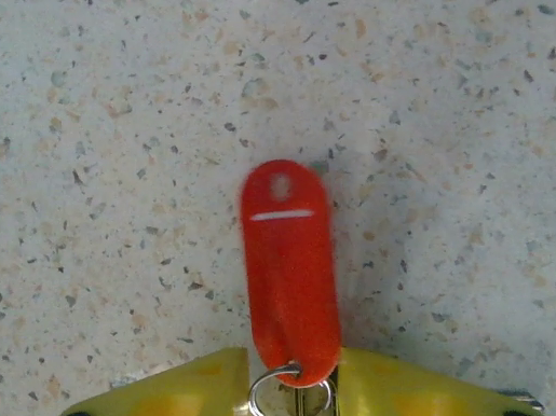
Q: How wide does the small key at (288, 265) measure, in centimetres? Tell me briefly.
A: The breadth of the small key at (288, 265) is about 1.8cm.
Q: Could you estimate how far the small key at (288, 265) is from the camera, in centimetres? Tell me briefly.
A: Relative to the camera, the small key at (288, 265) sits at a depth of 8.5cm.
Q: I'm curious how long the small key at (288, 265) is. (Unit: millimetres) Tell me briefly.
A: From one end to the other, the small key at (288, 265) is roughly 49mm.
